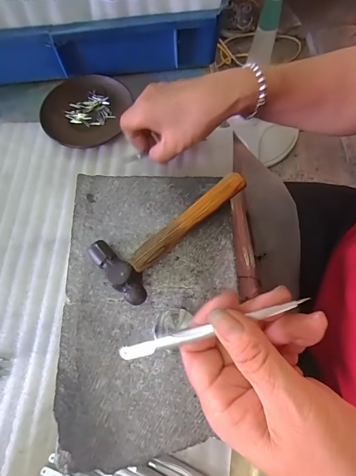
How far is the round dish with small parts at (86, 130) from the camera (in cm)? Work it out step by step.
Opposite edges: (42, 104), (132, 103)
True span across the view ≈ 11.7 cm
Span in pixels = √((132 - 42)² + (104 - 103)²) = 90 px
Focal length ≈ 310 px
Distance from the camera = focal length · true span / span in pixels = 310 · 11.7 / 90 = 40.3 cm
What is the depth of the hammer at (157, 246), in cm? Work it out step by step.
Opposite edges: (238, 173), (125, 300)
True span across the view ≈ 15.3 cm
Span in pixels = √((238 - 125)² + (300 - 173)²) = 170 px
Distance from the camera = focal length · true span / span in pixels = 310 · 15.3 / 170 = 27.9 cm
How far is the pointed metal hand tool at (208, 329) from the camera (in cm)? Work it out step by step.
Opposite edges: (119, 356), (305, 301)
True span across the view ≈ 11.1 cm
Span in pixels = √((305 - 119)² + (356 - 301)²) = 194 px
Distance from the camera = focal length · true span / span in pixels = 310 · 11.1 / 194 = 17.7 cm
